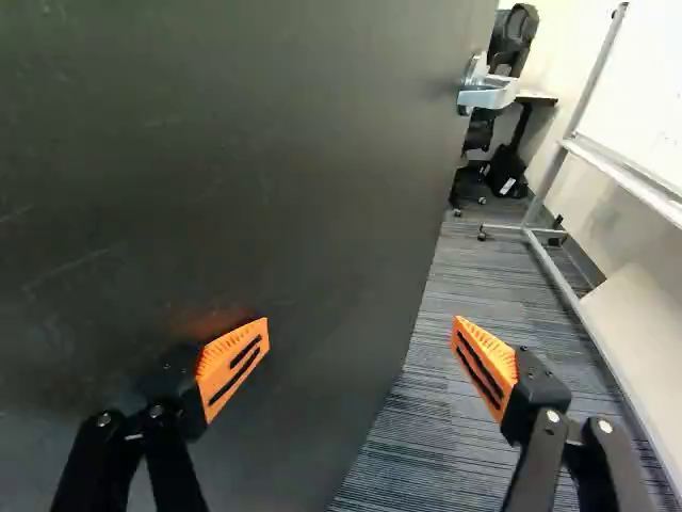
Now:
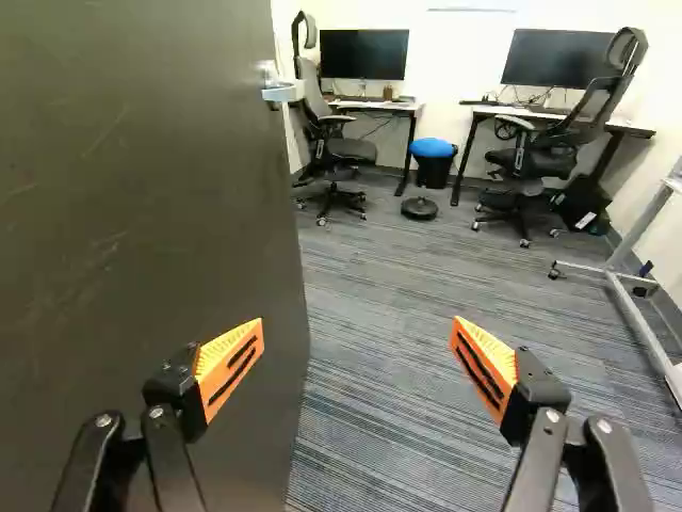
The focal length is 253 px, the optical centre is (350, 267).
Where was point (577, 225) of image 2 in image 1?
[501, 191]
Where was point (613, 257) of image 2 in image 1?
[528, 215]
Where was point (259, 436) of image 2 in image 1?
hidden
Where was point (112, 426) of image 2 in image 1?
on the gripper
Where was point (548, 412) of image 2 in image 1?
on the gripper
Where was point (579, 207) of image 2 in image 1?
[500, 175]
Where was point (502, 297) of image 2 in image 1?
[439, 262]
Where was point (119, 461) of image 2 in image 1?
on the gripper
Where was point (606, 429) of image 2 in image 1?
on the gripper
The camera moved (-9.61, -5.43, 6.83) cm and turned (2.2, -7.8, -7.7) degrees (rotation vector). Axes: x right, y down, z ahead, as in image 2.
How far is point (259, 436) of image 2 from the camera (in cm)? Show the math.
Match in image 1: hidden, so can't triangulate
Depth by eye: about 56.1 cm
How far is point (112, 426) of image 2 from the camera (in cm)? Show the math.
Match in image 1: it moves with the camera, so can't triangulate
Depth by eye: about 9.9 cm
